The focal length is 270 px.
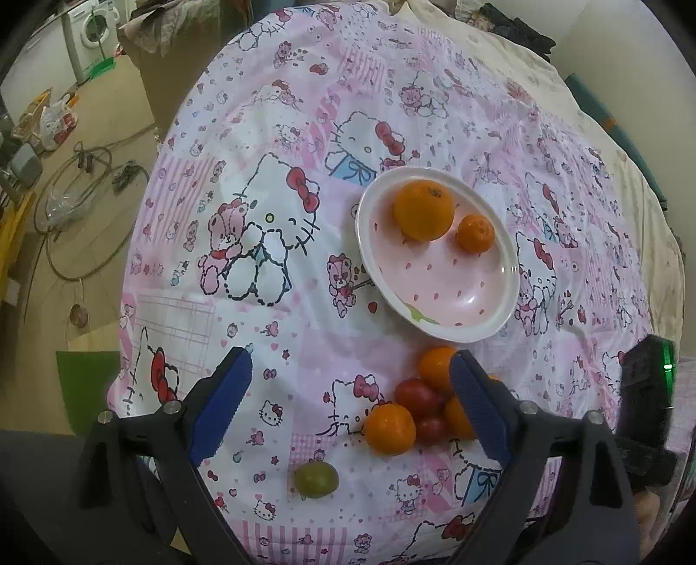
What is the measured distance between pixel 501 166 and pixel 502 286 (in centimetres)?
22.8

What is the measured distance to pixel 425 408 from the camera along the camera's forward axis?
0.641 ft

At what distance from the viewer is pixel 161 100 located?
51.5 cm

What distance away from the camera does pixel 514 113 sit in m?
0.422

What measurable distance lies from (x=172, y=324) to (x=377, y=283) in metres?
0.170

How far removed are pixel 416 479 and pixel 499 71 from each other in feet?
3.566

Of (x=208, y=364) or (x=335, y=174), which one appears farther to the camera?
(x=335, y=174)

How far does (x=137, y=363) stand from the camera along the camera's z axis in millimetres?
186

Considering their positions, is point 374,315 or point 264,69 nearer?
point 374,315

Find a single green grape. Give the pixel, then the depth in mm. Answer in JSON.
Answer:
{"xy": [316, 479], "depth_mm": 146}

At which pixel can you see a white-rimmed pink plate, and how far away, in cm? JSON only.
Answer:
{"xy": [505, 300], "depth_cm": 25.9}

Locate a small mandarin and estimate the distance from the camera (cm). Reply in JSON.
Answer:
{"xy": [475, 234], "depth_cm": 26.8}

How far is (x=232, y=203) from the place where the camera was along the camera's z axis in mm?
209

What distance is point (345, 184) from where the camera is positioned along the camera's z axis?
0.261 m

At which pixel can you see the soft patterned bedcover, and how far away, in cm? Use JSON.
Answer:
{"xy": [270, 144], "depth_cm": 23.0}

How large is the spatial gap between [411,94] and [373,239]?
305 mm

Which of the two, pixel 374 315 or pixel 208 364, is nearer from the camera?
pixel 208 364

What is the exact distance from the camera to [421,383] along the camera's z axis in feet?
0.661

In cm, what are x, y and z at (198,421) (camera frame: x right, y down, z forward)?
(-4.4, 4.2, 6.1)

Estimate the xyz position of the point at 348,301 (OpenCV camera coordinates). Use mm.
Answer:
(-1, 19, 223)

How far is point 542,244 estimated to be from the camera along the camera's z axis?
1.024ft
